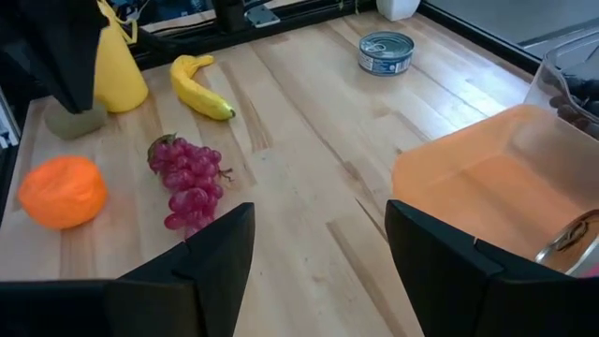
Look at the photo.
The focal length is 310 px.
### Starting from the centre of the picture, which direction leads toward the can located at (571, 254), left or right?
Right

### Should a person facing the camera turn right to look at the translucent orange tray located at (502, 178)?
No

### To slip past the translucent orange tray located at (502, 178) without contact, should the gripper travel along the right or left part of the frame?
Left

